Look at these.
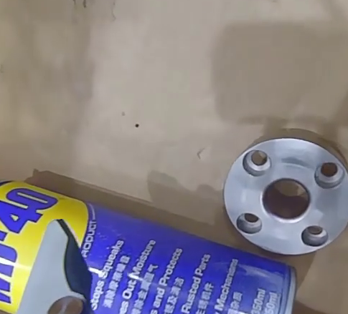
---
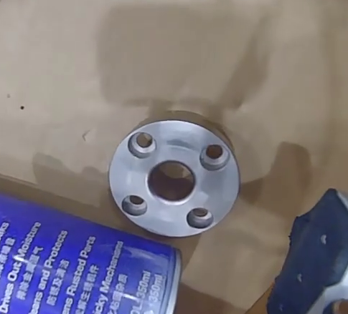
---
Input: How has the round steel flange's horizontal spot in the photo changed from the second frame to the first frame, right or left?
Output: Right.
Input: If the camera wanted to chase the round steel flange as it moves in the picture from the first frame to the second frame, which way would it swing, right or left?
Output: Left.
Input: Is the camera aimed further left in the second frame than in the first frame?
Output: No.
